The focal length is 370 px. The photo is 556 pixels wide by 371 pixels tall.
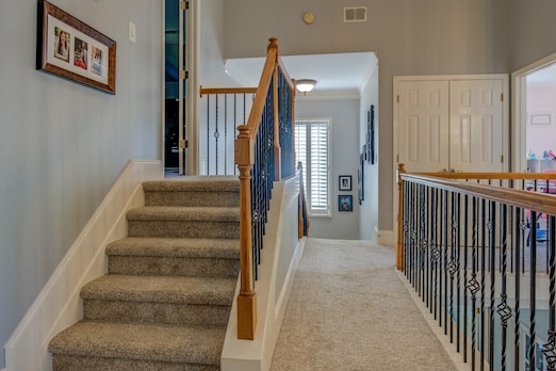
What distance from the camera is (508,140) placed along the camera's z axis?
4.48 metres

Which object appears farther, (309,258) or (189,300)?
(309,258)

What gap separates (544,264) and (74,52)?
4.49m

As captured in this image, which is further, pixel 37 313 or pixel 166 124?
pixel 166 124

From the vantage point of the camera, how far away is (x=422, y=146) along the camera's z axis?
4643mm

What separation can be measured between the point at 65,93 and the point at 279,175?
4.54 feet

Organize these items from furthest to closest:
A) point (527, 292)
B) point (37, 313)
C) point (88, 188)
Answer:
point (527, 292)
point (88, 188)
point (37, 313)

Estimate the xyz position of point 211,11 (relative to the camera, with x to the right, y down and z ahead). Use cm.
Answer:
(-80, -209, 447)

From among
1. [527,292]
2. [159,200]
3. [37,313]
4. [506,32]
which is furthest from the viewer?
[506,32]

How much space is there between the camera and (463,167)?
4.59m

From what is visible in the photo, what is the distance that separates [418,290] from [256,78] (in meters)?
4.39

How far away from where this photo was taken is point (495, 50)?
14.6 feet

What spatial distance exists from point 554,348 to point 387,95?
12.6ft

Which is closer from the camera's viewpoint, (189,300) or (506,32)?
(189,300)

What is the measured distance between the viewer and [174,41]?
4849mm

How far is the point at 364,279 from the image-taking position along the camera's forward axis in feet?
10.8

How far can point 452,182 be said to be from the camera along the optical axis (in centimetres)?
205

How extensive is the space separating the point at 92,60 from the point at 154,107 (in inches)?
36.7

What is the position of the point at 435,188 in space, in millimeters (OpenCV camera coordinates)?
(1063, 18, 2530)

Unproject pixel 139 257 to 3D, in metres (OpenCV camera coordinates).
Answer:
(-0.87, 0.45, 2.33)

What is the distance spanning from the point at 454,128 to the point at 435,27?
1.25m

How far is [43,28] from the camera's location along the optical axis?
6.09 feet

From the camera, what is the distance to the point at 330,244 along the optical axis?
15.3ft
